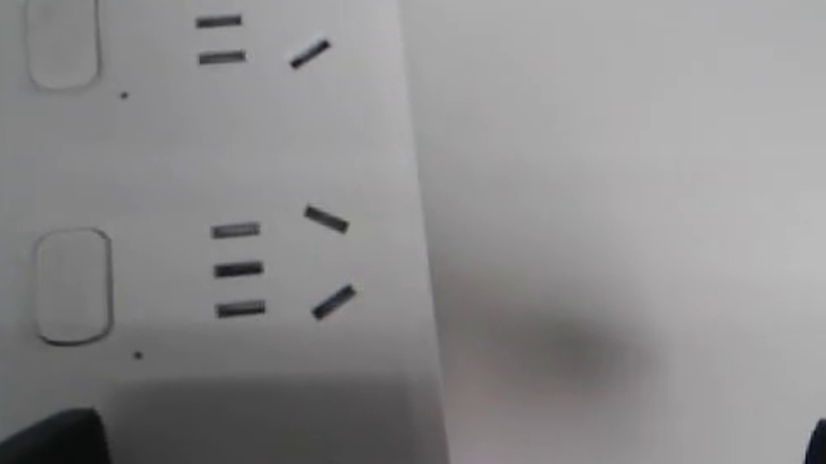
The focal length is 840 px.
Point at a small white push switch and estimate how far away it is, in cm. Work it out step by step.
Position in the image: (60, 12)
Opposite edges: (26, 36), (98, 36)
Apparent size = 98 - 26 = 72 px
Physical size: about 1.1 cm
Distance from the camera = focal length * physical size / apparent size = 840 * 1.1 / 72 = 12.8 cm
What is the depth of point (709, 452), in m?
0.157
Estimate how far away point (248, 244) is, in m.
0.126
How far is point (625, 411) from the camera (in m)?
0.157
